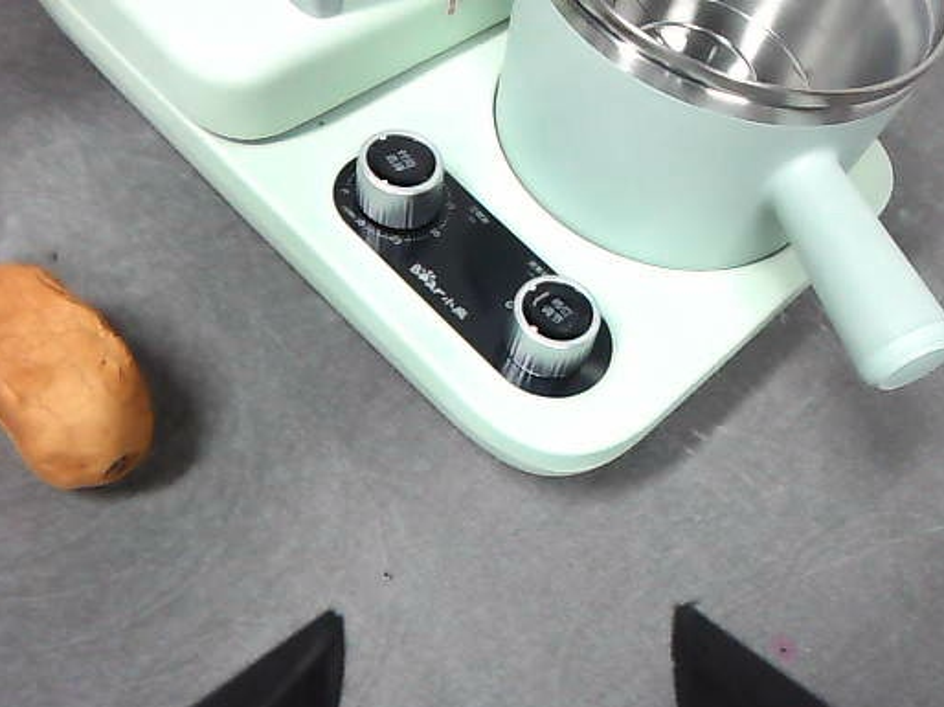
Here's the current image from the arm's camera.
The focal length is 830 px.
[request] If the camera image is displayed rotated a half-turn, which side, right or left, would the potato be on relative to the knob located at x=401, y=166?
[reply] right
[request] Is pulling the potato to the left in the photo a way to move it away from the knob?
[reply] yes
